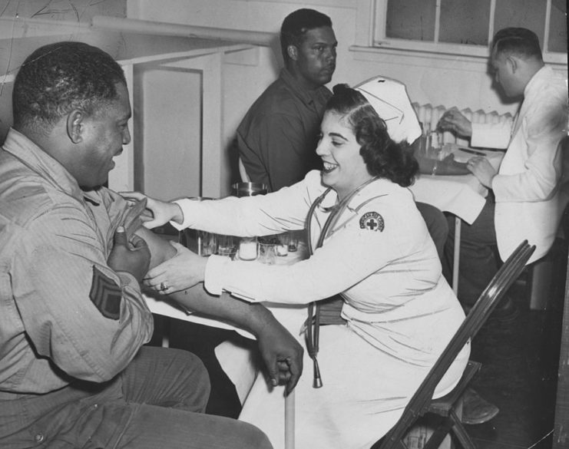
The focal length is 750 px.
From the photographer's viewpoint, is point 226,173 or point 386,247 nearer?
point 386,247

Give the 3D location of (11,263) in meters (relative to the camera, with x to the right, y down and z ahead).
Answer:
(-0.52, 0.07, 1.41)

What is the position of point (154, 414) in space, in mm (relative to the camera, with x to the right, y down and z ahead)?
(-288, 423, 1657)

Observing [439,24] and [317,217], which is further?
[439,24]

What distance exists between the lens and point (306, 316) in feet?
6.92

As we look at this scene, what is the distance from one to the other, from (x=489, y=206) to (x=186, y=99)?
2169 mm

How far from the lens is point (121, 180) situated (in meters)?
3.60

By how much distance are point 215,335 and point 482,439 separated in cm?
136

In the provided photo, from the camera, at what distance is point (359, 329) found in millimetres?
2111

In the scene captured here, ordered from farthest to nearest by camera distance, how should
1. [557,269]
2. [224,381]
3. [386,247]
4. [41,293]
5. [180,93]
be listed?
[180,93] > [557,269] > [224,381] > [386,247] > [41,293]

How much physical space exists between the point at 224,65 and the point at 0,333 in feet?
12.5

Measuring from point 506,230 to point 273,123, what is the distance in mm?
1395

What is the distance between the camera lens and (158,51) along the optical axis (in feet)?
13.3

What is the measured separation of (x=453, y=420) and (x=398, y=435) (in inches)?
11.5

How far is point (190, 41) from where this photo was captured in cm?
477

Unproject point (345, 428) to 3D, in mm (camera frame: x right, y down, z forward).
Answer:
(166, 551, 2014)

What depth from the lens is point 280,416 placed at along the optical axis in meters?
2.04

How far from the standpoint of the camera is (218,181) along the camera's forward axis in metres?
4.95

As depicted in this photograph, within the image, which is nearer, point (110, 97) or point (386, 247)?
point (110, 97)

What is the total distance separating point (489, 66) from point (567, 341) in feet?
12.0

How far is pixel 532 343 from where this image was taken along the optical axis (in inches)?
143

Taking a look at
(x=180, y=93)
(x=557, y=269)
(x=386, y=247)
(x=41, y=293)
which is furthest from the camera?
(x=180, y=93)

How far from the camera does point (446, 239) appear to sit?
3.93m
